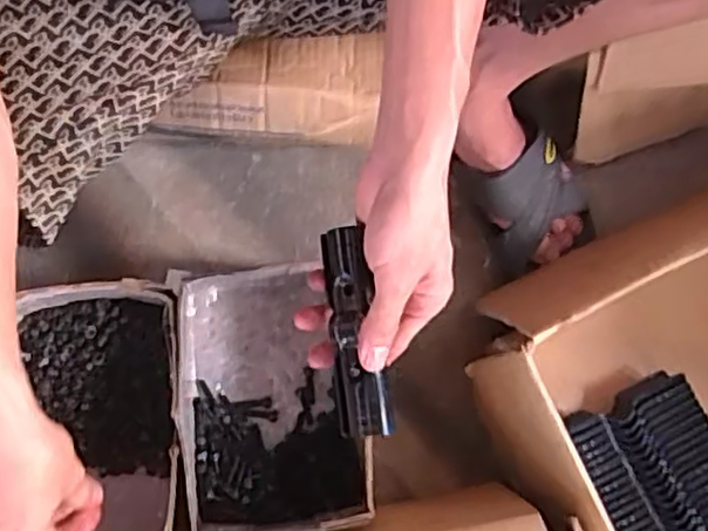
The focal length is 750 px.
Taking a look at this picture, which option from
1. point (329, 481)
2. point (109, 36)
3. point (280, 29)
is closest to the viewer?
point (109, 36)

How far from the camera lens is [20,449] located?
0.469 m

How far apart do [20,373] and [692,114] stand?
23.75 inches

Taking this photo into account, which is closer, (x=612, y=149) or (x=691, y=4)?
(x=691, y=4)

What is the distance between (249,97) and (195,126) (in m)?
0.060

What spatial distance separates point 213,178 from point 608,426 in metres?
0.401

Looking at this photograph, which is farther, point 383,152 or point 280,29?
point 280,29

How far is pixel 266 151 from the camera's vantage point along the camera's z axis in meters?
0.688

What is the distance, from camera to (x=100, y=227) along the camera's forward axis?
66.3 cm

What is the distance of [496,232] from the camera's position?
0.681m

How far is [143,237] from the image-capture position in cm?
67.3

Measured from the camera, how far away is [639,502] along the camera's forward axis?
656 mm

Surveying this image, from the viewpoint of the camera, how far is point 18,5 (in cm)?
43.2

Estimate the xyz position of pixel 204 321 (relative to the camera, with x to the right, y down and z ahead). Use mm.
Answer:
(-133, 47, 665)

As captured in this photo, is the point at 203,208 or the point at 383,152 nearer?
the point at 383,152

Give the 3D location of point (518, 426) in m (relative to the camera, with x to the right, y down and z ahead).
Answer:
(0.122, 0.118, 0.599)

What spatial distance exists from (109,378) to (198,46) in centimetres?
29.3

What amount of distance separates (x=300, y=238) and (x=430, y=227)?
26.6cm

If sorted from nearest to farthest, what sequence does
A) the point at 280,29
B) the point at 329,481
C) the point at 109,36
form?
the point at 109,36
the point at 280,29
the point at 329,481

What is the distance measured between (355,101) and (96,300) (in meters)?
0.266

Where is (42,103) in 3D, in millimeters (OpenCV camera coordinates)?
(-199, -103, 457)

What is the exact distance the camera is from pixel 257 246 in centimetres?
68.9

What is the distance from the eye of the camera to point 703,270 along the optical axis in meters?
0.694
